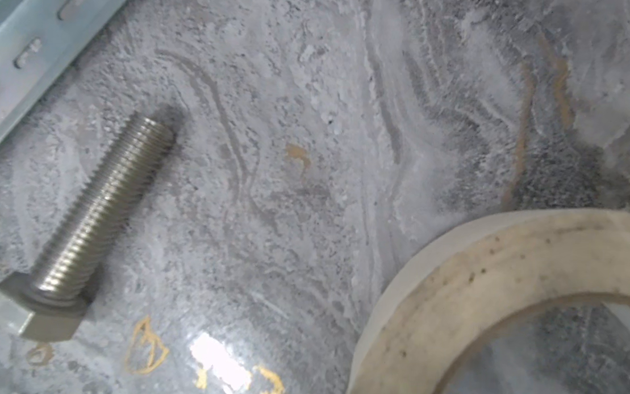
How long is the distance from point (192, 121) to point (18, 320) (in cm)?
6.8

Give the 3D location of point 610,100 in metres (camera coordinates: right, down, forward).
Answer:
(0.091, -0.028, 0.105)

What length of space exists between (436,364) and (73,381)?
11.5 centimetres

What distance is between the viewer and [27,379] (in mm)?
136

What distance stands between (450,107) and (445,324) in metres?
0.06

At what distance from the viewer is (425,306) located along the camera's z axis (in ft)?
0.28

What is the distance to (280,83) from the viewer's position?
12.7 centimetres

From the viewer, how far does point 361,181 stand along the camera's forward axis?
0.12 meters

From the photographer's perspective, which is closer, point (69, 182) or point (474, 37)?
point (474, 37)

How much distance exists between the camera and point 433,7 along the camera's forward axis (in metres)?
0.12

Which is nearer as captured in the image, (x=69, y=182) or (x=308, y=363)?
(x=308, y=363)

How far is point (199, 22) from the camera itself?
133 millimetres

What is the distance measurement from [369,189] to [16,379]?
125mm

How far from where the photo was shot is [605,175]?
0.340 feet

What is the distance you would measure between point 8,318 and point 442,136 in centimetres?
12.7

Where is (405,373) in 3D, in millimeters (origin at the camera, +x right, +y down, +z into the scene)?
(22, 39, 86)

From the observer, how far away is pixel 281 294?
0.12 m

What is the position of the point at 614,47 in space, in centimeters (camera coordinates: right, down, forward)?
(9.3, -4.4, 10.6)

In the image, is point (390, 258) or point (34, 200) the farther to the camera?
point (34, 200)

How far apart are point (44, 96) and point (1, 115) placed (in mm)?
13

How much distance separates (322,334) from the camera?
0.12 m
